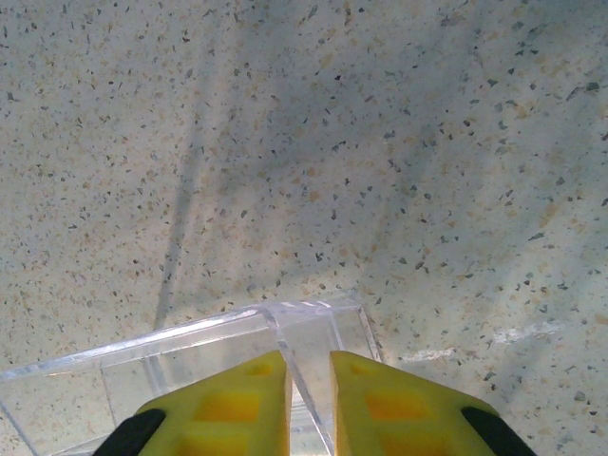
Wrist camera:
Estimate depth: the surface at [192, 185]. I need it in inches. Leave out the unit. 6.0
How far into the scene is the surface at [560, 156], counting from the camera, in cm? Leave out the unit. 11.3
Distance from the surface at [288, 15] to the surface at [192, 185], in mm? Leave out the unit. 74
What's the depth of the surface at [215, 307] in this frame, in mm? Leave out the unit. 159
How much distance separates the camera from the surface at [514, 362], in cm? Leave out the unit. 12.6
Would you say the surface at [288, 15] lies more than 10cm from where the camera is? yes
